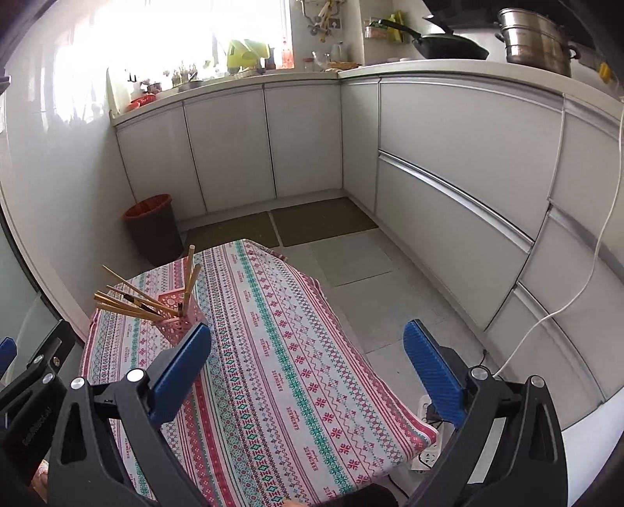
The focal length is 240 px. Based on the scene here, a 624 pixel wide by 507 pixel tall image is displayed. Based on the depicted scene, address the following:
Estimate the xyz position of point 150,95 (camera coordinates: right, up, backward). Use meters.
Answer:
(-0.889, 0.915, -0.896)

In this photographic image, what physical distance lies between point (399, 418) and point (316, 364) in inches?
6.53

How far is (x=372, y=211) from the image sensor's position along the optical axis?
1125 millimetres

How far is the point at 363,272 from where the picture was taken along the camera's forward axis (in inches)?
36.66

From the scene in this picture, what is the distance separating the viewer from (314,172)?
1.294 metres

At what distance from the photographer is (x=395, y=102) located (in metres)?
0.687

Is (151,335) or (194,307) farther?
(151,335)

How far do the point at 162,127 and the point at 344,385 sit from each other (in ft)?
4.181

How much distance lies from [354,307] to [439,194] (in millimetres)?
462

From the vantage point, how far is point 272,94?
97.2 cm

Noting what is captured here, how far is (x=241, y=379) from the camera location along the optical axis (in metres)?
0.355

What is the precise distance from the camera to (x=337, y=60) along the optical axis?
1.207 m

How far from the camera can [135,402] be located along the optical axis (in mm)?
51

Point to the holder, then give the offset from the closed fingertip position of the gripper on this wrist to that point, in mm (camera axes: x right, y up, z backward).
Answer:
(178,320), offset (-214, -66, -213)

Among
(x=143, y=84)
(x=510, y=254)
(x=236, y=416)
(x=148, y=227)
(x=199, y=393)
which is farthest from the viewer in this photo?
(x=143, y=84)

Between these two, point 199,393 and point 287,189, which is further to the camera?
point 287,189

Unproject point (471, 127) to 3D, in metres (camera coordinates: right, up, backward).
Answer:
(0.409, 0.326, -0.432)

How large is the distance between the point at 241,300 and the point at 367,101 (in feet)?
3.041
